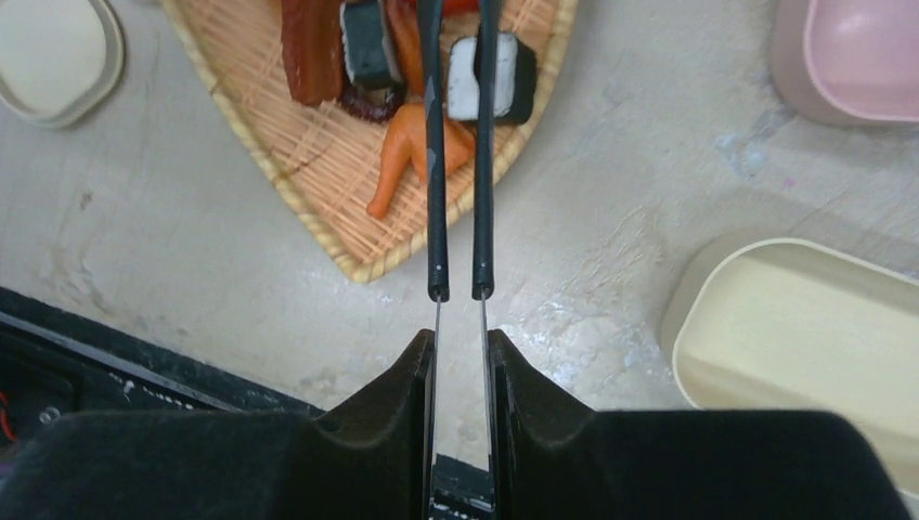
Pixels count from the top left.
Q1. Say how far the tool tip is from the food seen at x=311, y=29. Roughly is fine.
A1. 18 cm.

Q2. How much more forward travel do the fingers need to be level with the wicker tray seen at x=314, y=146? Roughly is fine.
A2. 16 cm.

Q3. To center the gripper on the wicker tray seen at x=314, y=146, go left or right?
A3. Left.

